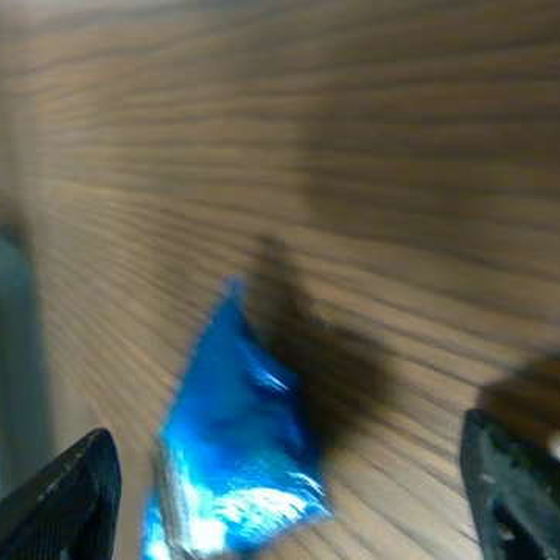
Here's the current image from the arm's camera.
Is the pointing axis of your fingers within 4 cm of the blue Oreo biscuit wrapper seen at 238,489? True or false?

true

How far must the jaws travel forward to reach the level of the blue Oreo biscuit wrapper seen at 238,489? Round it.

~1 cm

